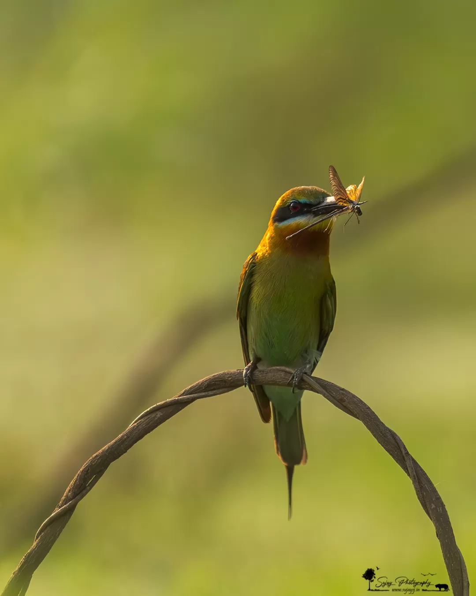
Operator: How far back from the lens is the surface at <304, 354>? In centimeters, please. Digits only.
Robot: 68.5
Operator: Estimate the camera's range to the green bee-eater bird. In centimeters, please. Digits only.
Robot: 66.0
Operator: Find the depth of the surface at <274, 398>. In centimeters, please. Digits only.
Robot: 67.5
